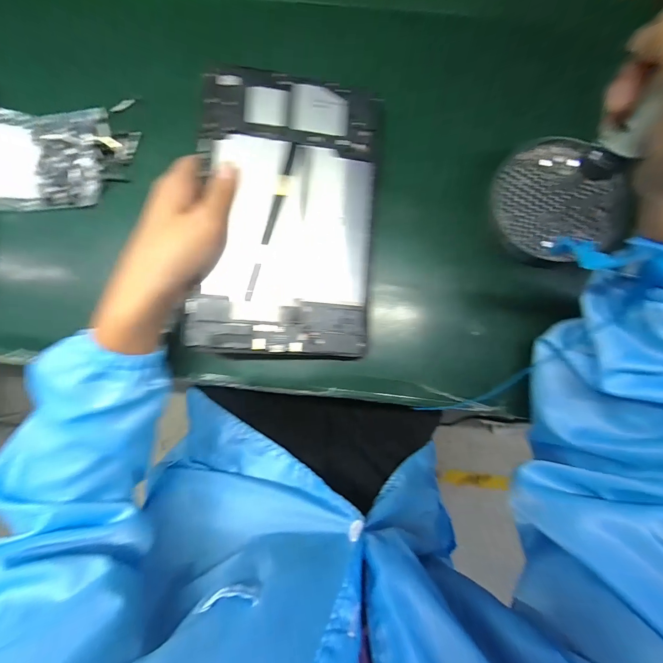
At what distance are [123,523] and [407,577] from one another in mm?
237

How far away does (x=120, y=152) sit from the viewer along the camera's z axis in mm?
329

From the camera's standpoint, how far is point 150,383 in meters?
0.271

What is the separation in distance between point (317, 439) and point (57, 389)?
0.310 metres

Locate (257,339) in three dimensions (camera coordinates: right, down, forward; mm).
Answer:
(-62, 7, 278)

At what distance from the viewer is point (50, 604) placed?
0.209m

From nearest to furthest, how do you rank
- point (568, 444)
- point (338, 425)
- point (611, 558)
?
point (611, 558)
point (568, 444)
point (338, 425)

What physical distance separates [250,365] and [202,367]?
46 millimetres

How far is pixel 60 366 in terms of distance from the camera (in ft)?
0.779

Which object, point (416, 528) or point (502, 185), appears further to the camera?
point (416, 528)

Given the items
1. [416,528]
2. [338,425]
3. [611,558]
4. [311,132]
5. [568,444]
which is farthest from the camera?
[338,425]

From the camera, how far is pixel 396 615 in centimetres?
22.4

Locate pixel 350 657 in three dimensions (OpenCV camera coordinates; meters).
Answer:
(0.011, 0.189, 0.191)

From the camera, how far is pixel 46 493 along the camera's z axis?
25.3cm

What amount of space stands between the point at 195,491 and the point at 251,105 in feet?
1.381

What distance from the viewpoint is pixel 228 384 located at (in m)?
0.320

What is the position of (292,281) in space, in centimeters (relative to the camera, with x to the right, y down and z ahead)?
(-3.4, -4.3, 28.8)

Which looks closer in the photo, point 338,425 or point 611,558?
point 611,558

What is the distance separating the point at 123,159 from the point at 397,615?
45.7cm

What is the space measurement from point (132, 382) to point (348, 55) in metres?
0.402

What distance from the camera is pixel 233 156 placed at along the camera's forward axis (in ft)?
0.918

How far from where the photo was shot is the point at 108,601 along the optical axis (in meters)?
0.212

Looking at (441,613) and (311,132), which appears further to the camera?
(311,132)
